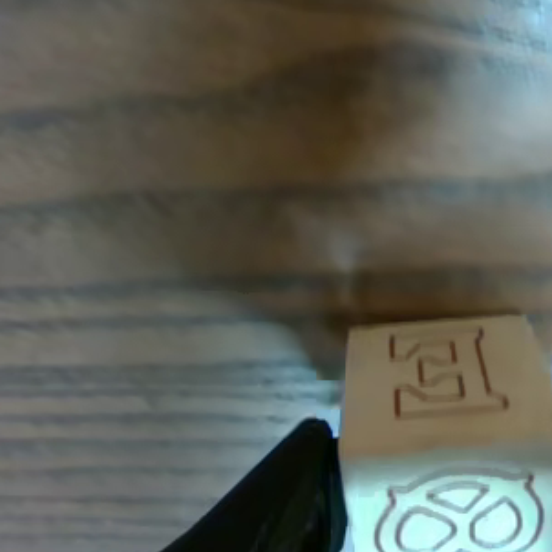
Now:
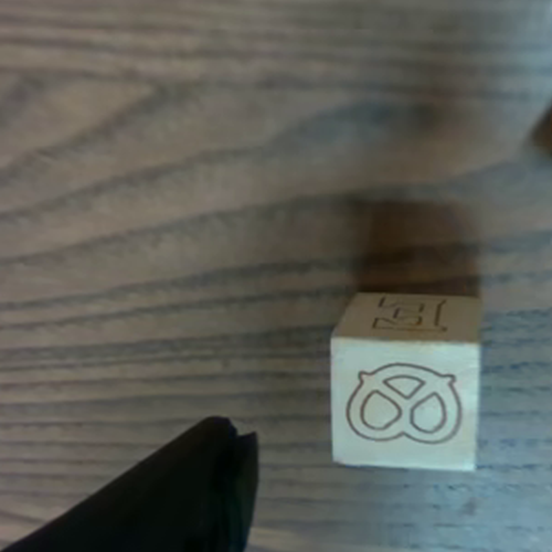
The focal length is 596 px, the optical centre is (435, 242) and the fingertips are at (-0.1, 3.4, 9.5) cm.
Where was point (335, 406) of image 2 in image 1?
[357, 533]
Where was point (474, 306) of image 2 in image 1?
[535, 352]
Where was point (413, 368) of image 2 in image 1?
[471, 474]
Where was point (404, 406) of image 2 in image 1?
[460, 521]
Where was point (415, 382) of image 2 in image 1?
[475, 491]
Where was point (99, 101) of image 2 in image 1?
out of view
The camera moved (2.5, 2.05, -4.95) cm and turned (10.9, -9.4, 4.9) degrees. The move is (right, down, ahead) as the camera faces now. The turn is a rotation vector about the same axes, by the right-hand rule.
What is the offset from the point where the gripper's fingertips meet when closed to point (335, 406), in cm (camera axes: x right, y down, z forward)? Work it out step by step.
Match in image 1: (357, 533)
Lens distortion: small
Corrected for the turn = (357, 533) rotated by (-10.9, 9.4, -4.9) degrees = (485, 690)
Shift in y = 690 - 406 = 284 px
Pixels from centre = 690 - 242 = 448 px
Depth = (focal length * move down - pixels from centre * move ahead) / shift = (596 * 2.05 - 448 * (-4.95)) / 284 = (1221.8 - (-2217.6)) / 284 = 3439.4 / 284 = 12.1 cm
Right of the camera = (x - centre x) * depth / focal length = (335 - 435) * 12.1 / 596 = -2.0 cm
Down from the camera = (y - centre y) * depth / focal length = (406 - 242) * 12.1 / 596 = 3.3 cm
Offset = (right, down, depth) - fingertips = (-2.0, 3.3, 12.1) - (-0.1, 3.4, 9.5) = (-1.9, -0.1, 2.6) cm
Between the fingers? no
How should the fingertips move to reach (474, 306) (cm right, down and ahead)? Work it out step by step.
Match in image 1: (535, 352)
Lens distortion: small
Corrected for the turn = (535, 352) rotated by (-10.9, 9.4, -4.9) degrees = (664, 469)
Shift in x = 664 - 474 = 190 px
Pixels from centre = 664 - 435 = 229 px
Depth = (focal length * move right - pixels from centre * move ahead) / shift = (596 * 2.5 - 229 * (-4.95)) / 190 = (1490 - (-1133.55)) / 190 = 2623.55 / 190 = 13.8 cm
Right of the camera = (x - centre x) * depth / focal length = (474 - 435) * 13.8 / 596 = 0.9 cm
Down from the camera = (y - centre y) * depth / focal length = (306 - 242) * 13.8 / 596 = 1.5 cm
Offset = (right, down, depth) - fingertips = (0.9, 1.5, 13.8) - (-0.1, 3.4, 9.5) = (1.0, -1.9, 4.3) cm
Between the fingers? no
